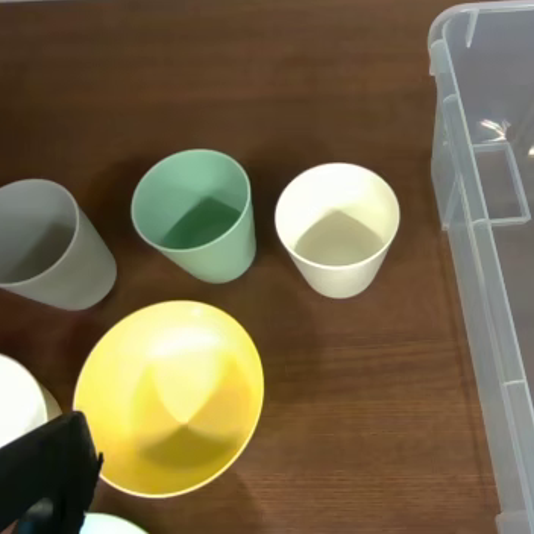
Q1. Turning the image 90 degrees clockwise, in which half would the grey plastic cup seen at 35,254 land, bottom or top?
A1. top

Q2. Sideways bump of the grey plastic cup with the gripper: leading edge is left or right, camera view?
A2. left

Q3. Which way should the gripper drift, left or right, to bump into the yellow bowl seen at 170,381?
A3. left

